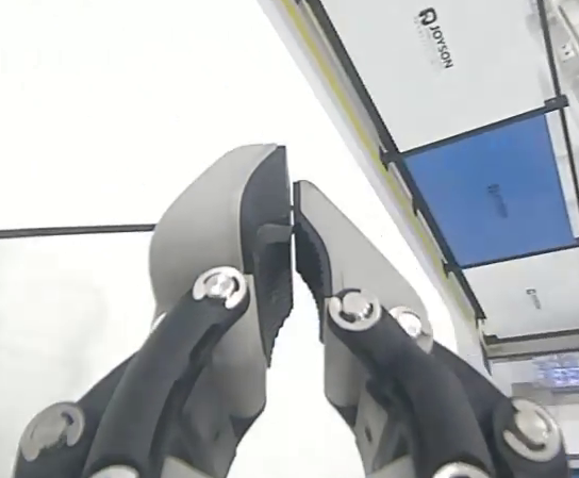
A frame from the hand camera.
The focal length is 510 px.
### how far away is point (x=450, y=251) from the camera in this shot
3.62 meters.

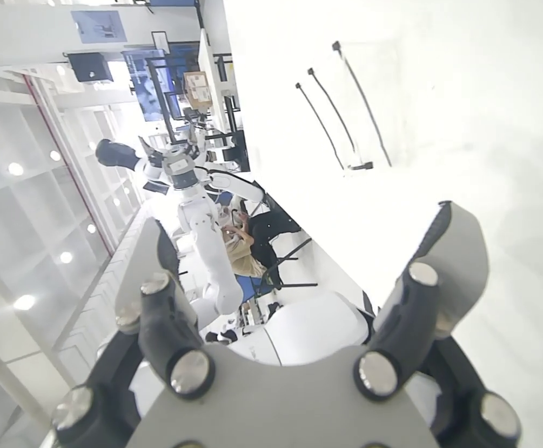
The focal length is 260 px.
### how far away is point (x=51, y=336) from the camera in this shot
4.60 meters.

